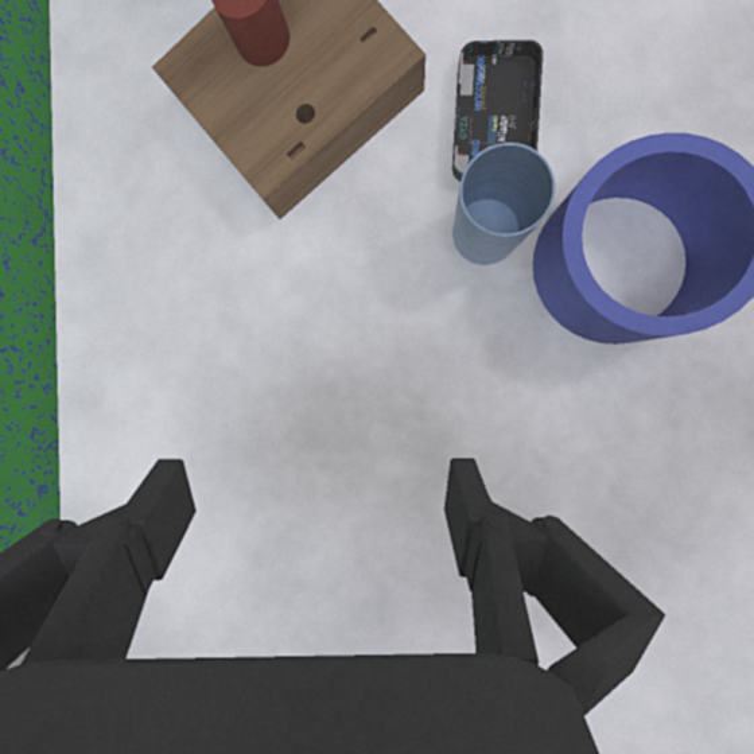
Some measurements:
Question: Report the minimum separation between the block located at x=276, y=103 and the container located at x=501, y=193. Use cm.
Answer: 6.9

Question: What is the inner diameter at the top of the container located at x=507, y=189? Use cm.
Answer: 4.1

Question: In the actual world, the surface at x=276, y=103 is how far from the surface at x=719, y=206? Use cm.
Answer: 23.5

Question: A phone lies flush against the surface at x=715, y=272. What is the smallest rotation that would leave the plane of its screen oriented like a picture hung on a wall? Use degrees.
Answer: 0

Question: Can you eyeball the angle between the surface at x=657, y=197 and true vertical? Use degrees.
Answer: 0

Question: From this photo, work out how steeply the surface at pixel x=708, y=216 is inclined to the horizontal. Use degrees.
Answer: 90

